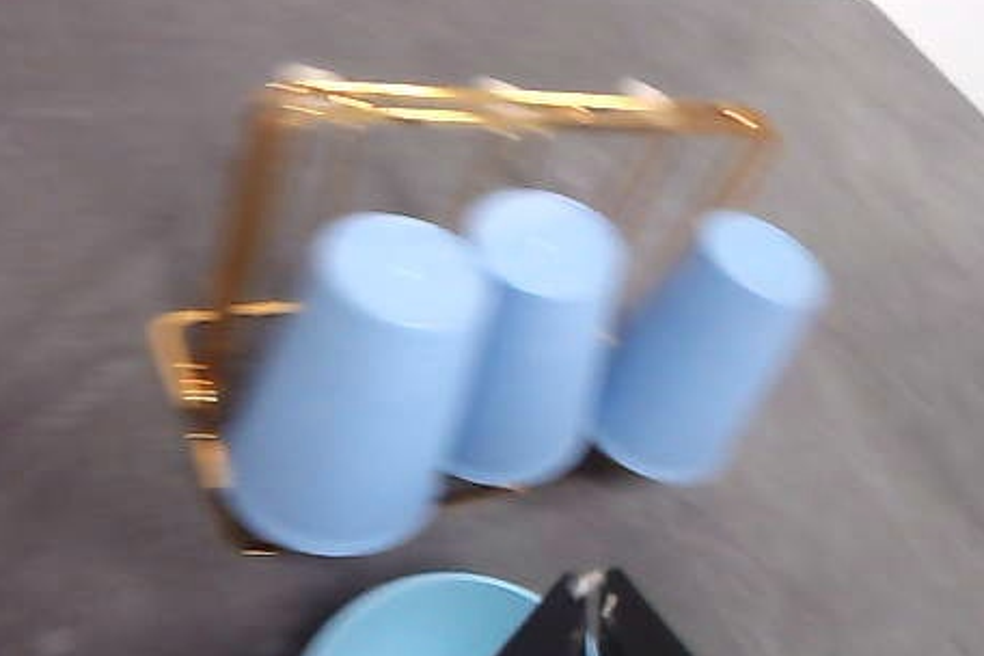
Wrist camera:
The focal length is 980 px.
- I'd like to know the width of the cup seen at (348, 415). Tell me briefly.
- Looks like 71 mm.
- Looking at this picture, how long is the cup seen at (348, 415)? Tell me briefly.
- Roughly 129 mm.
- Depth to the cup seen at (348, 415), please. Tell me briefly.
- Roughly 325 mm from the viewpoint.
